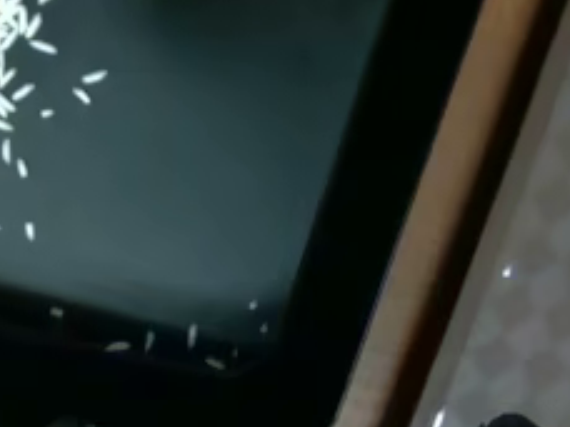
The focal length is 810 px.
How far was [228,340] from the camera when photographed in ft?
0.775

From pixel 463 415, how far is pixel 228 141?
0.115 m

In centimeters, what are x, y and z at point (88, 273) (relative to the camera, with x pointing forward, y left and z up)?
(22.4, 5.4, -1.6)

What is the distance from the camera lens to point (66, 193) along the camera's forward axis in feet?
0.713

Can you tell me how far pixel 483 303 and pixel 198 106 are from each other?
0.343 feet

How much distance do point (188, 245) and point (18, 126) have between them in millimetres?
56

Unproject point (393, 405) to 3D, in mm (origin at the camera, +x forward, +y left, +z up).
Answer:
(254, -33, -59)

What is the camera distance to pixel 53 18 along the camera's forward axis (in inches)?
8.07

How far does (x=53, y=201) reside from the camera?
0.217 meters

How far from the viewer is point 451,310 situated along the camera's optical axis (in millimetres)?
249

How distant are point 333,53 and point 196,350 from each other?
93 mm

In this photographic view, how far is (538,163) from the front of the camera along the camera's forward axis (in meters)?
0.238

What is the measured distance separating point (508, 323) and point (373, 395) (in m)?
0.047

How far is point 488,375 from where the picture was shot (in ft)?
0.833

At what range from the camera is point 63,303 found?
22.5 cm

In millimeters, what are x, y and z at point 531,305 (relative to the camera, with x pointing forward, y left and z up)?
(250, -75, -28)

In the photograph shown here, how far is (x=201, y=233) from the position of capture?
227mm
